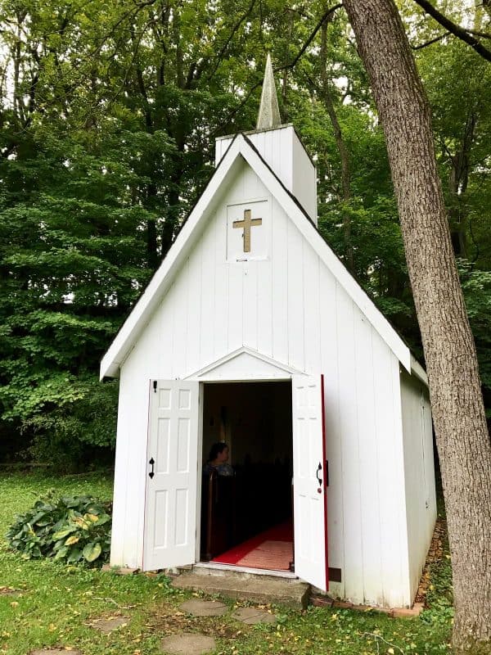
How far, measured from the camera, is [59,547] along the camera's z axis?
23.3 ft

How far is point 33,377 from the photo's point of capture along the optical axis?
539 inches

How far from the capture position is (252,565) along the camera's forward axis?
6.41m

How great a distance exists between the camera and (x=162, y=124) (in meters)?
17.6

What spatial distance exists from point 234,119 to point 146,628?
15.9 meters

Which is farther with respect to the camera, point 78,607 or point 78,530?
point 78,530

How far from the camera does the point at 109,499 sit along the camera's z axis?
11.2 metres

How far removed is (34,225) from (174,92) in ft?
21.5

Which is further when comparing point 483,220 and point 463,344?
point 483,220

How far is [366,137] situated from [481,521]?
1389cm

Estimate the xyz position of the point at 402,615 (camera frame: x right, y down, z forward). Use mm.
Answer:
(1689, 3099, 5254)

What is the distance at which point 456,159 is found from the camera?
16.6 m

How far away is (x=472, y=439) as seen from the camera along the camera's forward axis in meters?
4.07

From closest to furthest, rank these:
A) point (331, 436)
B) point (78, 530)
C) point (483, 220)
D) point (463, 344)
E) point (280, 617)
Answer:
point (463, 344), point (280, 617), point (331, 436), point (78, 530), point (483, 220)

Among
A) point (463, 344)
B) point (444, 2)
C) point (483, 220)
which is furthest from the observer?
point (483, 220)

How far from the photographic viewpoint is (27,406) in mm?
12898

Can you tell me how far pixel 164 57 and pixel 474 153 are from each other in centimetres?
1069

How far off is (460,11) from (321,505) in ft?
47.5

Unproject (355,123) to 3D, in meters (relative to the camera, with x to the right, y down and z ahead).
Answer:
(3.57, -6.62, 15.81)

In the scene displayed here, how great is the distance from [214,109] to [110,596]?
15.6 meters

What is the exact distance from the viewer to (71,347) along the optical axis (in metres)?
14.2

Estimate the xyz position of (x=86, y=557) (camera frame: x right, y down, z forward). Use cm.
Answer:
(-225, 324, 688)

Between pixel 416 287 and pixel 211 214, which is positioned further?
pixel 211 214
